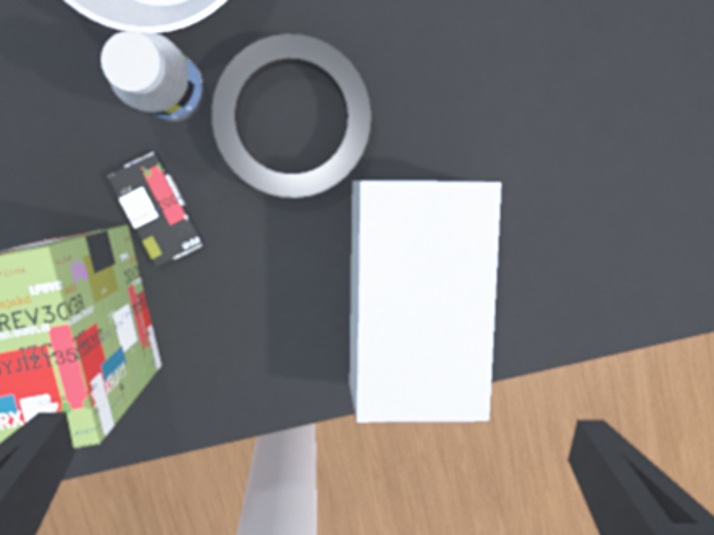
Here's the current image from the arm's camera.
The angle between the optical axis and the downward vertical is 10°.
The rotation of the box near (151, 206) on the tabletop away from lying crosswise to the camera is 65°.
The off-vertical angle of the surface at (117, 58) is 90°.
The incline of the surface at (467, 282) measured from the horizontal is 0°.
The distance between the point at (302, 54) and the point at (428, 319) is 19.1 cm.
